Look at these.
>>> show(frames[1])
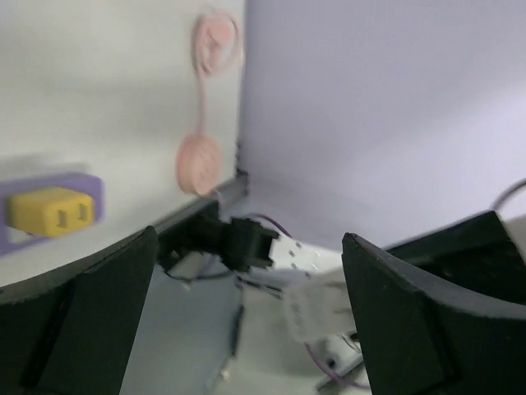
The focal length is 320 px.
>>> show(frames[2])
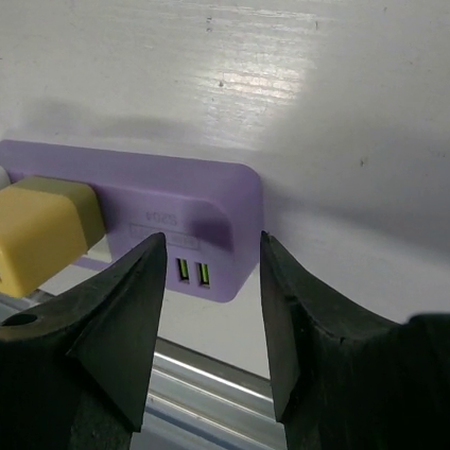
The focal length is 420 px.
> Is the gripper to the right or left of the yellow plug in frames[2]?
right
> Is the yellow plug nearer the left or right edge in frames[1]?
left
